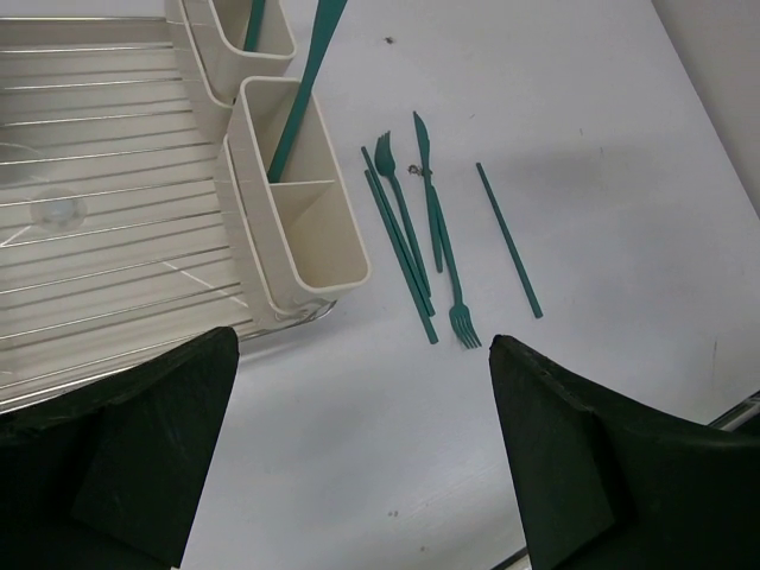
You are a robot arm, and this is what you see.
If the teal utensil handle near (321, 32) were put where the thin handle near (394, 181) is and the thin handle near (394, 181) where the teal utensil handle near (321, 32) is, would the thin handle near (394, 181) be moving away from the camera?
no
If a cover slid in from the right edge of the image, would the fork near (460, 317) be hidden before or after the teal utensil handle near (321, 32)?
before
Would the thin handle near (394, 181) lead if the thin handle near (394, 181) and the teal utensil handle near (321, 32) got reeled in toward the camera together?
no
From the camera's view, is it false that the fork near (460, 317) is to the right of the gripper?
no
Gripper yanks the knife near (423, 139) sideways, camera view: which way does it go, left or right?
left
